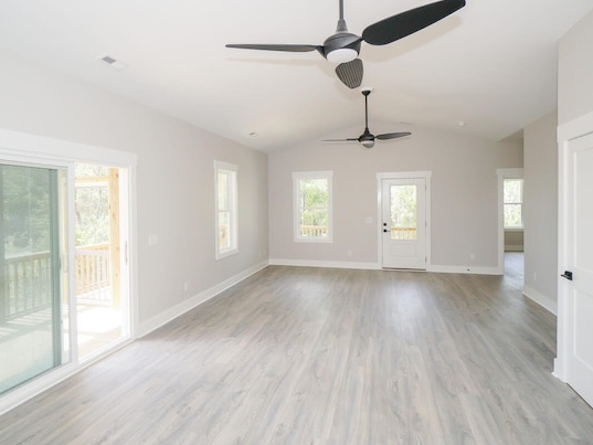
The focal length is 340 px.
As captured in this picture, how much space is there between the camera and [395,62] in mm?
3819

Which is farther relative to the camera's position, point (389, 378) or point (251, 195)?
point (251, 195)

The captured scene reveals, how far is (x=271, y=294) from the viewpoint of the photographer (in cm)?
588

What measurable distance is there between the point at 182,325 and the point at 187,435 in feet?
7.07

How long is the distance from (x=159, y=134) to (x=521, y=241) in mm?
10814

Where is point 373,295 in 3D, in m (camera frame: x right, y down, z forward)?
(1.27, 1.21, 5.83)

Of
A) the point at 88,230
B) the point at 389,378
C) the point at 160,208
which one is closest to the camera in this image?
the point at 389,378

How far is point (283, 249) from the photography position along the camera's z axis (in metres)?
8.50

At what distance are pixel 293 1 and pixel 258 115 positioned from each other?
2.94 metres

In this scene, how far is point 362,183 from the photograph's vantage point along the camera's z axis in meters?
7.98

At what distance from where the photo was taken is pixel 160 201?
14.1 ft

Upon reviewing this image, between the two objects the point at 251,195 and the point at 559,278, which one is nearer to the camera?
the point at 559,278

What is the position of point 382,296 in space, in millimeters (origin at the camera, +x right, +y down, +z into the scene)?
(1399, 1208, 5772)

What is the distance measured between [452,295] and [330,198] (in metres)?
3.42

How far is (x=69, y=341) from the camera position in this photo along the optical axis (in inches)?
121

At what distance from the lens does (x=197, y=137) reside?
5158 millimetres

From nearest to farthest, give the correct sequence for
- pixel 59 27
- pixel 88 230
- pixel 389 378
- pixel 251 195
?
1. pixel 59 27
2. pixel 389 378
3. pixel 88 230
4. pixel 251 195

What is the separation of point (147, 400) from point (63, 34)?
285 cm

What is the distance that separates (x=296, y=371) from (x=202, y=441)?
1132 millimetres

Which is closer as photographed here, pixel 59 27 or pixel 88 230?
pixel 59 27

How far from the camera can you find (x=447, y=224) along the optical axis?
7.67m

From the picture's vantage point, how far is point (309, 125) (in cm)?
671

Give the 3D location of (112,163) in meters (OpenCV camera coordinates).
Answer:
(-1.94, -0.62, 3.47)
